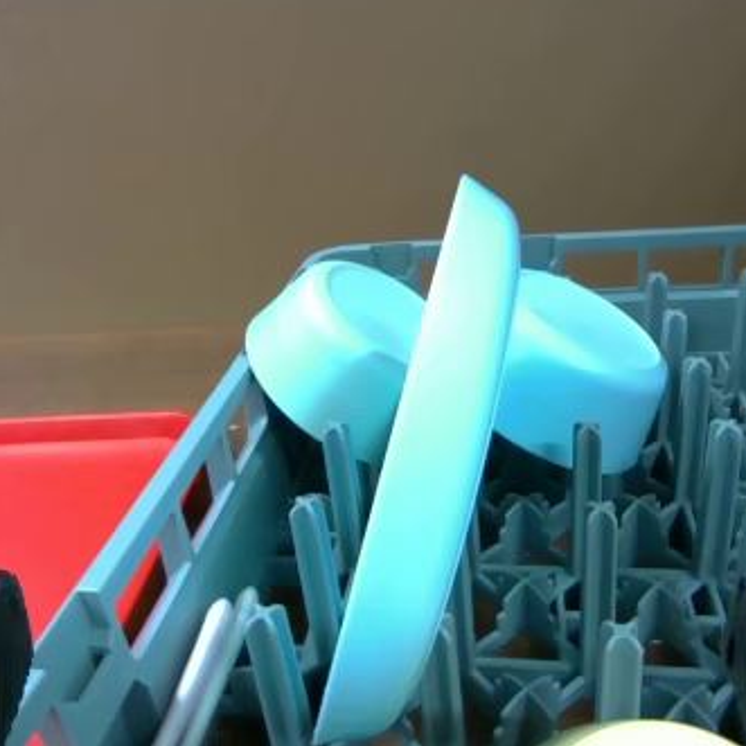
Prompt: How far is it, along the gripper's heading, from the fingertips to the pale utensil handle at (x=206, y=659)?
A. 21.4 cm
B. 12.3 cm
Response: B.

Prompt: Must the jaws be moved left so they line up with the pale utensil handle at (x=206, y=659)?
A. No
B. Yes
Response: B.

